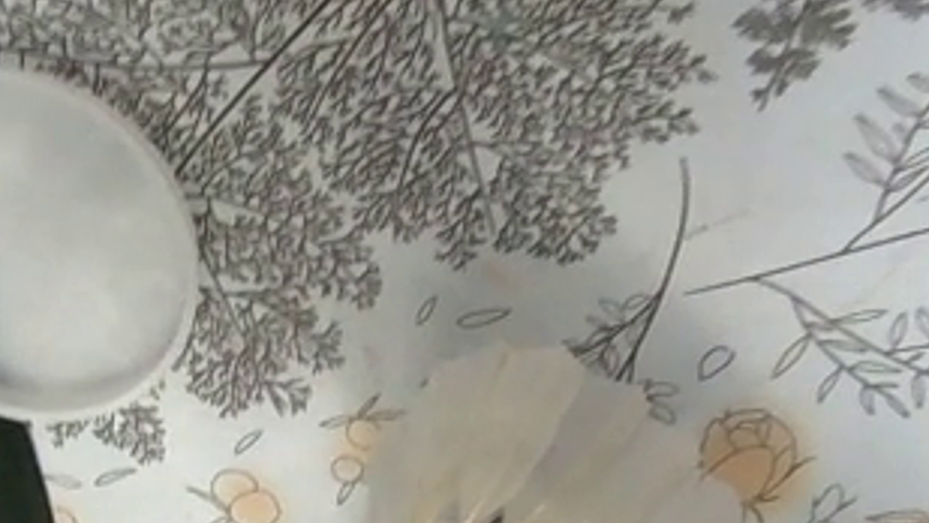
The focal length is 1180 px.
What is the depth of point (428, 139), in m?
0.19
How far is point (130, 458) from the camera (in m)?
0.23
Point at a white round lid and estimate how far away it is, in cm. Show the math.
Location: (13, 235)
Opposite edges: (13, 73), (13, 416)
Size in pixels = 416 − 73 = 343 px
Actual size ≈ 6.3 cm
Distance = focal length × actual size ÷ size in pixels = 1180 × 6.3 ÷ 343 = 21.7 cm
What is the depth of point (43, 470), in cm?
23.8
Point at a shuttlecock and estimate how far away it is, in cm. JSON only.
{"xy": [527, 455], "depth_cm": 19.6}
